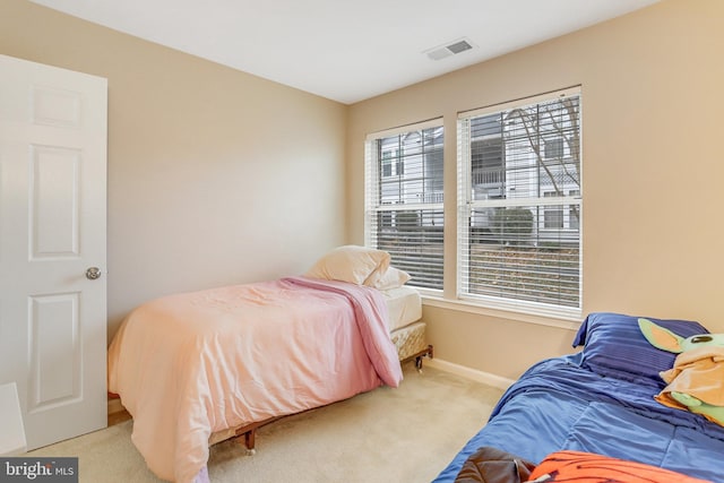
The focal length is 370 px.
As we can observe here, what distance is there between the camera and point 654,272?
88.0 inches

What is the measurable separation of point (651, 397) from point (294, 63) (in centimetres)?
311

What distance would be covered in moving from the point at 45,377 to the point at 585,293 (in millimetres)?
3421

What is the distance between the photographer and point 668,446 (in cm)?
111

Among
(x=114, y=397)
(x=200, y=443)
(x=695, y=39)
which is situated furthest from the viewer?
(x=114, y=397)

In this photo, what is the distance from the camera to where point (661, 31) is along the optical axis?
2.20m

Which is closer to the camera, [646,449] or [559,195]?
[646,449]

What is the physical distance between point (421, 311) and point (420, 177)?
1291mm

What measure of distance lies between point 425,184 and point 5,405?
10.3 ft

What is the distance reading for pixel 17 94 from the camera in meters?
2.04

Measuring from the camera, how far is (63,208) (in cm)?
220

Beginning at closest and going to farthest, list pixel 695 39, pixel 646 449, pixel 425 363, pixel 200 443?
pixel 646 449, pixel 200 443, pixel 695 39, pixel 425 363

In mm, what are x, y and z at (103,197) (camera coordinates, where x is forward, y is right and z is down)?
(2352, -1655, -282)

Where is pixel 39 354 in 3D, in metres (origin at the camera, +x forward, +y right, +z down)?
(2.13, -1.87, 0.66)

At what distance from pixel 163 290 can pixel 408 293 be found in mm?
1968

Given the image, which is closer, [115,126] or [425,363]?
[115,126]

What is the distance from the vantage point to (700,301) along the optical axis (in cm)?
209

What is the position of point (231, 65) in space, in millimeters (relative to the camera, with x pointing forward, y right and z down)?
(3061, -1089, -1470)

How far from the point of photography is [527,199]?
2832 millimetres

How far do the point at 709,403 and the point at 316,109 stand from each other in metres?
3.58

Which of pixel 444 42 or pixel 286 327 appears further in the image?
pixel 444 42

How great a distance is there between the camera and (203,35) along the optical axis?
2.59 meters

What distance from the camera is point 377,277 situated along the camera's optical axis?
3.11 m
